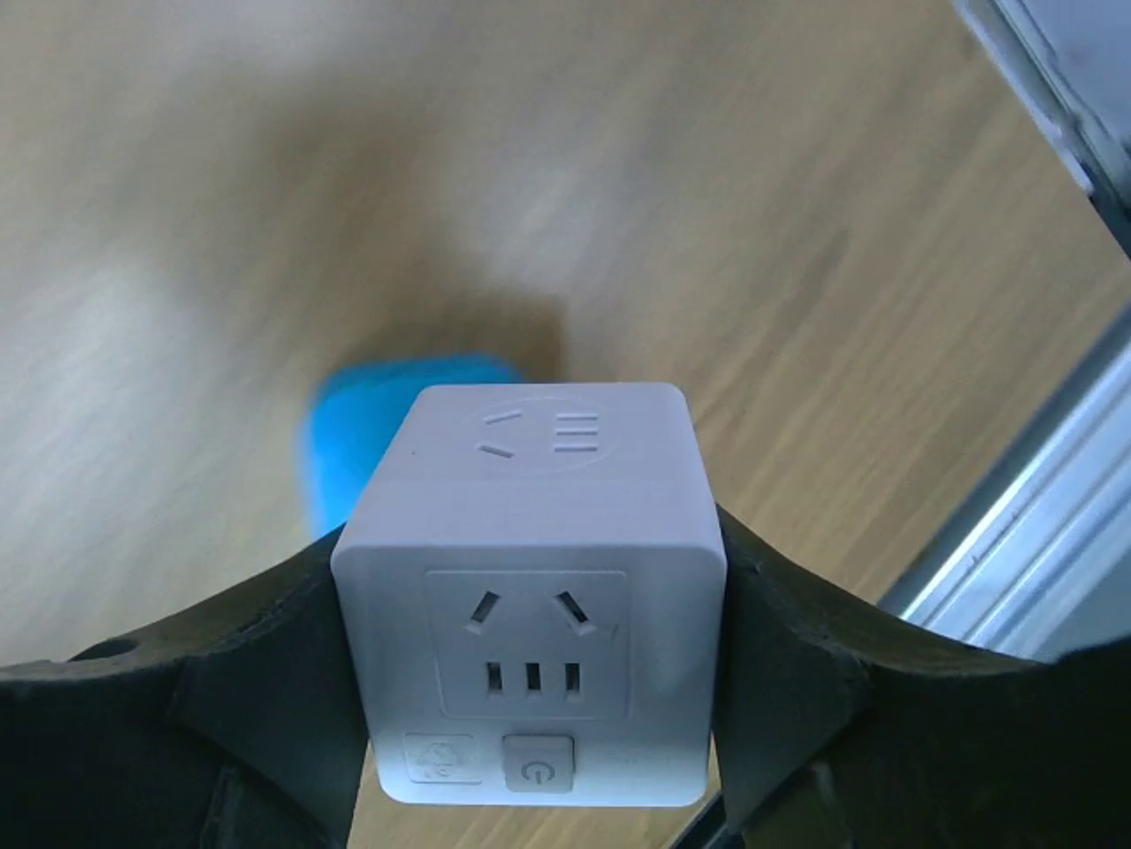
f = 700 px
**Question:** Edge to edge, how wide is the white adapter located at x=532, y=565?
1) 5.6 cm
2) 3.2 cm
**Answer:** 1

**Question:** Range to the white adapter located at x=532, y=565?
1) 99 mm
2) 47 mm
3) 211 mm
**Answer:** 1

